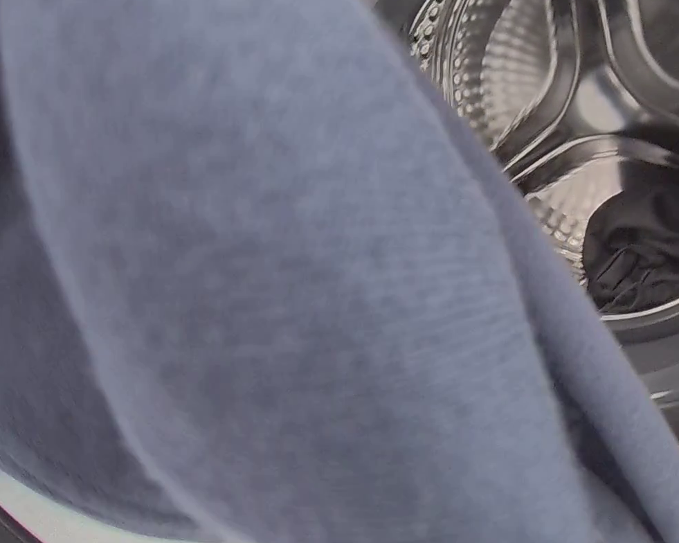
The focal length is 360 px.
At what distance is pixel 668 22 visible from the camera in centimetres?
22.3

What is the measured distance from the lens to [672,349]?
173 millimetres

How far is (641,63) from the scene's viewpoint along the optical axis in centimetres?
26.8

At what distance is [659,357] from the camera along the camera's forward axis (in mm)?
181

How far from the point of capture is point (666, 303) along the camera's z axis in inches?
8.23

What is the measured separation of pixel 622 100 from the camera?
0.308m

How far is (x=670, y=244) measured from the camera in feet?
0.733

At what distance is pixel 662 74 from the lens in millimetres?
257
